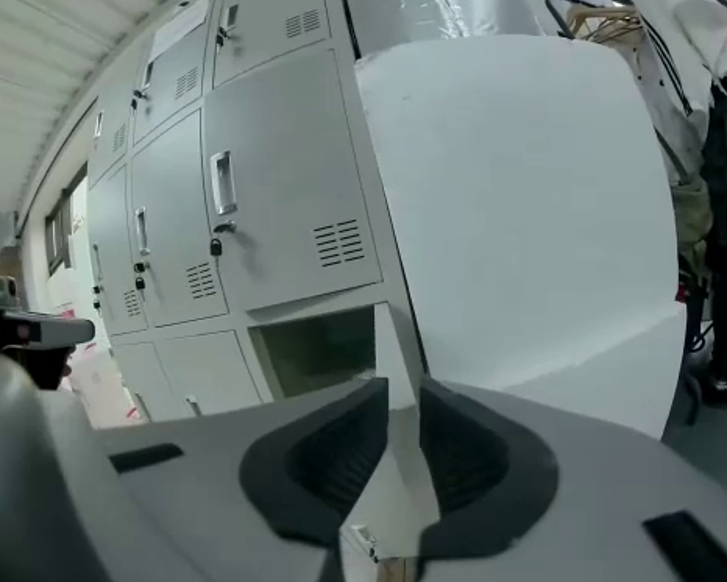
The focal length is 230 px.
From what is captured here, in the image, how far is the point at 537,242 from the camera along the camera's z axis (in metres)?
0.257

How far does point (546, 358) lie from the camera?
0.945ft

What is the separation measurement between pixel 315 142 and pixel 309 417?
378mm

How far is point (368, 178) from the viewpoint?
327 mm

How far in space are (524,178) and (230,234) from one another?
1.499 ft

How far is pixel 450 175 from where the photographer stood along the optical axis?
26.2cm

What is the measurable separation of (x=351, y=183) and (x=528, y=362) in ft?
1.246

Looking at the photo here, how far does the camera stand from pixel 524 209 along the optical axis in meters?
0.252

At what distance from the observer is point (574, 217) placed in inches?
9.35

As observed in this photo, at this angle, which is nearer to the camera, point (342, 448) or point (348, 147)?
point (342, 448)

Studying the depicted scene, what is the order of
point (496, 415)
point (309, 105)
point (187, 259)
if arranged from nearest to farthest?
1. point (496, 415)
2. point (309, 105)
3. point (187, 259)

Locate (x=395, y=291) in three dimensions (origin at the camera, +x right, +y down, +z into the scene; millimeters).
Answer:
(48, 0, 354)

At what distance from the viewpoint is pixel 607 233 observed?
9.02 inches

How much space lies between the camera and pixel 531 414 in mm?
60

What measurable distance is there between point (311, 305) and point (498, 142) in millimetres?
367

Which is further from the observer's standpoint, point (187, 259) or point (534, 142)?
point (187, 259)

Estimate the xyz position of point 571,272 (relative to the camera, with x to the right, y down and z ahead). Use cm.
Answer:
(29.0, -1.9, 25.5)
